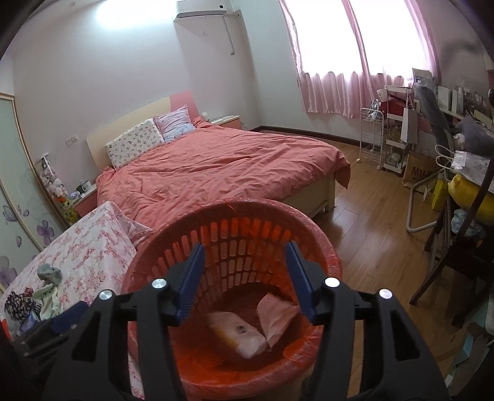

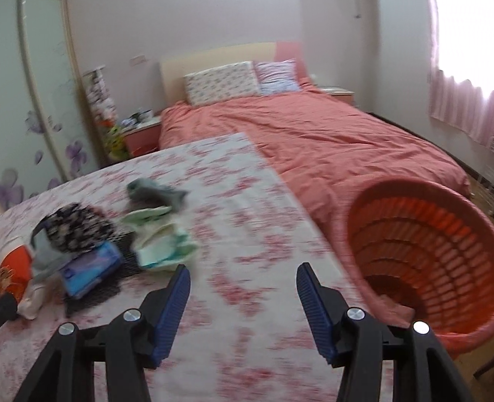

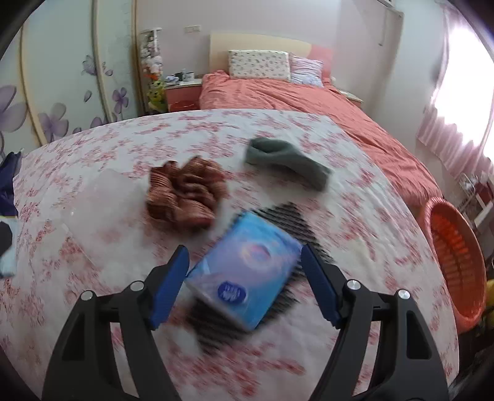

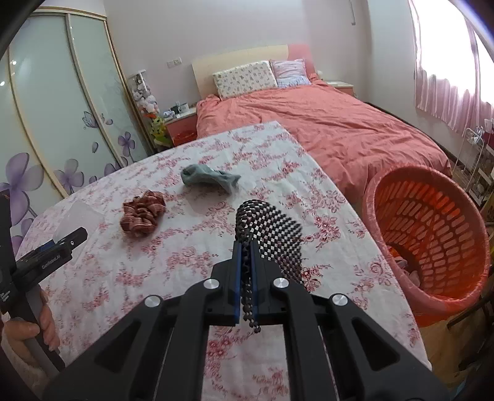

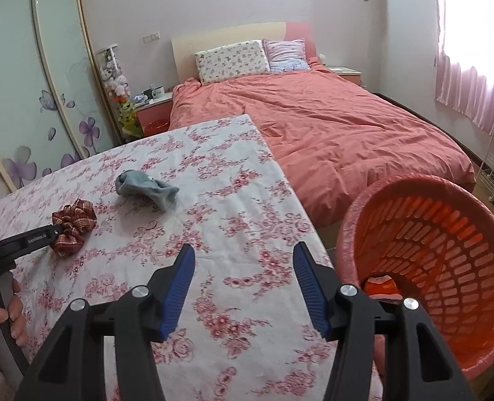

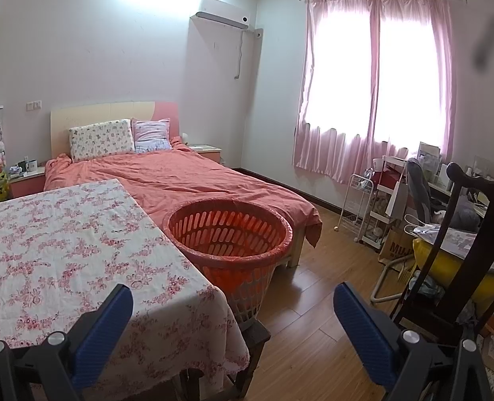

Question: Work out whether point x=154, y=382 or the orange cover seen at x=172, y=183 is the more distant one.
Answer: orange cover seen at x=172, y=183

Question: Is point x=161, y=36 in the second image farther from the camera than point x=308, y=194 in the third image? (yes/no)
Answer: Yes.

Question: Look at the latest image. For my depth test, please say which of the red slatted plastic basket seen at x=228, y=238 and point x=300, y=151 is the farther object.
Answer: point x=300, y=151

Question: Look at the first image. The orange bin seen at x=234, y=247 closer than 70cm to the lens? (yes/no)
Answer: Yes.

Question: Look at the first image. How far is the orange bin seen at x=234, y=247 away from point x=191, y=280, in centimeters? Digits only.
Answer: 26.1

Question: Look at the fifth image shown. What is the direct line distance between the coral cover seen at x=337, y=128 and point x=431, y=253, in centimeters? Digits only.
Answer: 74.4

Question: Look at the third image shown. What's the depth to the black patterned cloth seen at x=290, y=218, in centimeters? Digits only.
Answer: 17.7

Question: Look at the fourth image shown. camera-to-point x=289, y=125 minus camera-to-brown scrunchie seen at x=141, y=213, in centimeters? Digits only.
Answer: 81.0

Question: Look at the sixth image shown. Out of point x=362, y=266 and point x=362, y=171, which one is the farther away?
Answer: point x=362, y=171

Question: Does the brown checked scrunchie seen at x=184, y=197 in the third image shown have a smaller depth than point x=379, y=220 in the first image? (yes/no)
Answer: Yes.

